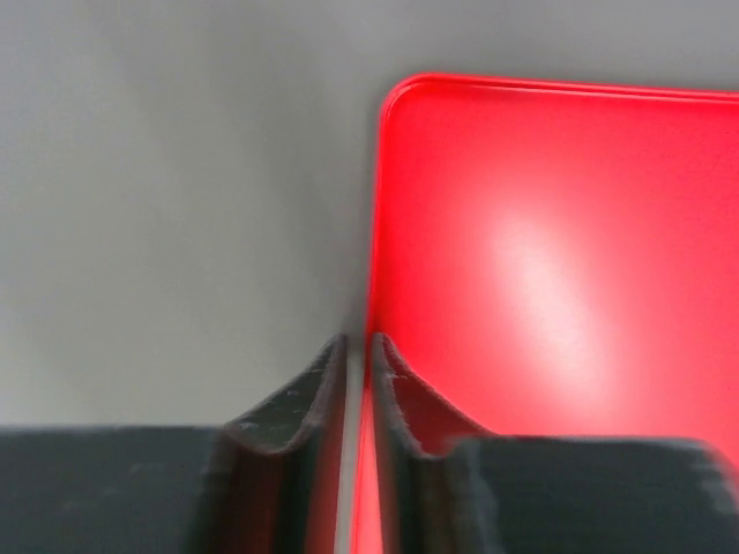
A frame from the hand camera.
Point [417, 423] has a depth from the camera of 78 millimeters.
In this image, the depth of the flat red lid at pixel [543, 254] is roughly 139 millimeters.
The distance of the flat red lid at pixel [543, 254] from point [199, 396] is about 125 millimeters.
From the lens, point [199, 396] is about 158 millimeters away.
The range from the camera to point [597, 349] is 146 millimeters.
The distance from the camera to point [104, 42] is 133 millimeters.
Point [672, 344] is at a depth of 144 millimeters.
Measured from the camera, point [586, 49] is 126 millimeters away.
